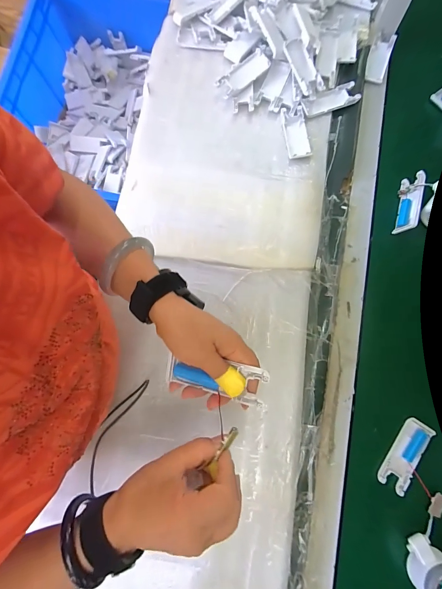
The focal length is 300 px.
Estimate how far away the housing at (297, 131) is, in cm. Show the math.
Endpoints: (283, 108), (295, 159)
Physical size ≈ 9.8 cm
Size in the image = √((295 − 283)² + (159 − 108)²) = 52 px
Distance = focal length × physical size / size in the image = 300 × 9.8 / 52 = 56.5 cm
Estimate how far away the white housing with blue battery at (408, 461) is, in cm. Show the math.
Endpoints: (417, 419), (383, 484)
Physical size ≈ 11.1 cm
Size in the image = √((417 − 383)² + (484 − 419)²) = 73 px
Distance = focal length × physical size / size in the image = 300 × 11.1 / 73 = 45.6 cm
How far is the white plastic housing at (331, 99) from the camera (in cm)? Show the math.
Endpoints: (304, 114), (360, 95)
Physical size ≈ 11.1 cm
Size in the image = √((360 − 304)² + (114 − 95)²) = 59 px
Distance = focal length × physical size / size in the image = 300 × 11.1 / 59 = 56.4 cm
